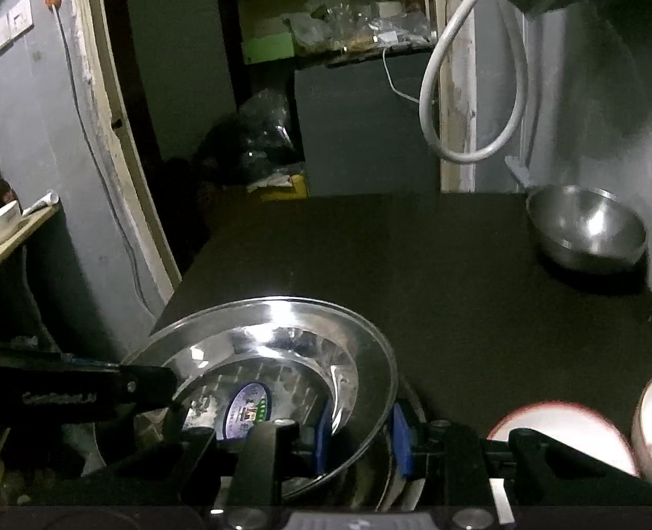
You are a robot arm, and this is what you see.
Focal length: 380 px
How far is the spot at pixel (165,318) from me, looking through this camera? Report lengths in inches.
The camera sees the spot at pixel (165,318) at a depth of 13.9 inches.
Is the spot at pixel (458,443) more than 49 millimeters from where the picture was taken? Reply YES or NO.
YES
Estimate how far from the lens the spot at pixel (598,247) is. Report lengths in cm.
The spot at pixel (598,247) has a depth from the camera of 31.1 centimeters.
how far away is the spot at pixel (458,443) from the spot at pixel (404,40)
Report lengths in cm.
Measured point to point, the spot at pixel (404,40) and the spot at pixel (458,443) are 124.8 centimeters apart.
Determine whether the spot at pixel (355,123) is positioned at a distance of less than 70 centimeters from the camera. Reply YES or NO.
NO
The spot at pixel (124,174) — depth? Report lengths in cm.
The distance between the lens and the spot at pixel (124,174) is 81.9 centimeters.
